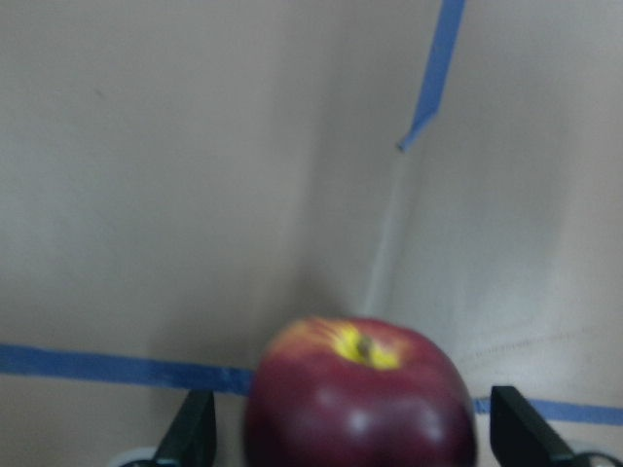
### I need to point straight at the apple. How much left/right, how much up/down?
0.1 centimetres to the right and 0.9 centimetres up

